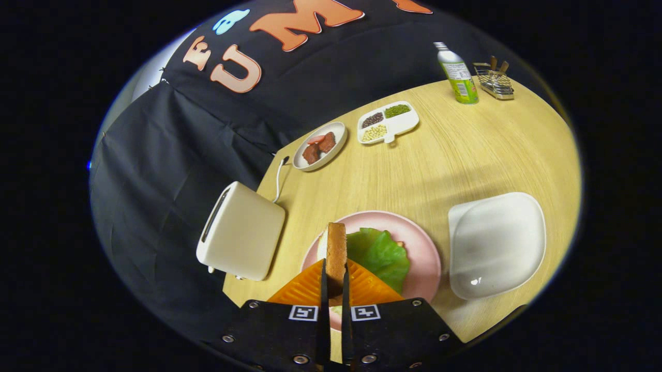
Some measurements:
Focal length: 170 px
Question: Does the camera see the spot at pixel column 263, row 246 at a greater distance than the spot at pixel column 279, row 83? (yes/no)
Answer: No.

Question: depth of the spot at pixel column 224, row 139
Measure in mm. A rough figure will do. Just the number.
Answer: 898

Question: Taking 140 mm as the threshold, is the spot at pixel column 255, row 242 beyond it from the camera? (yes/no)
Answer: Yes.

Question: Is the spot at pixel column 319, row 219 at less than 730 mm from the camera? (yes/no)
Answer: Yes.

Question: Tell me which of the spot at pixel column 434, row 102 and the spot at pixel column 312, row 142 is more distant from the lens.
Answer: spot at pixel column 312, row 142

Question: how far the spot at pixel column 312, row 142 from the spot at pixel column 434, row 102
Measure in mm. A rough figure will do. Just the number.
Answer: 384

